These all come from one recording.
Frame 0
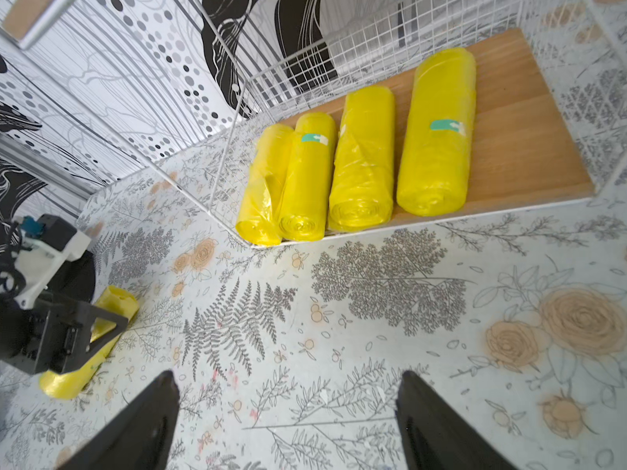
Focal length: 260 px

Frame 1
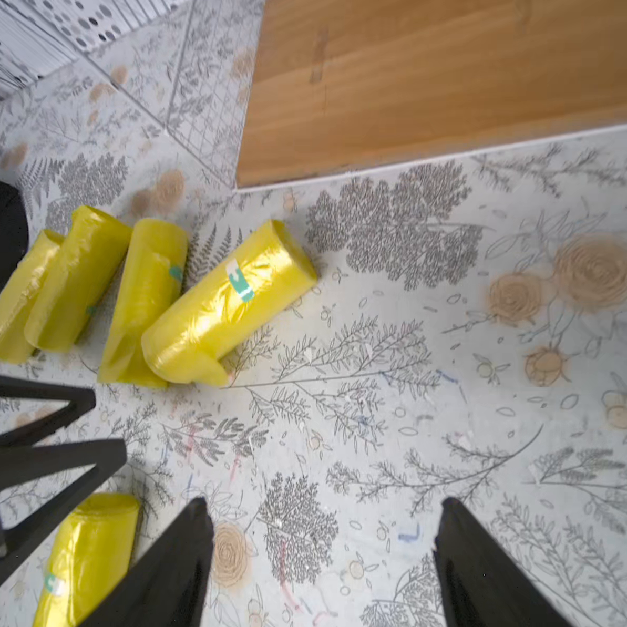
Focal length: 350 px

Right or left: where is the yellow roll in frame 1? Left.
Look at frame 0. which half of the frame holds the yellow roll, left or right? Right.
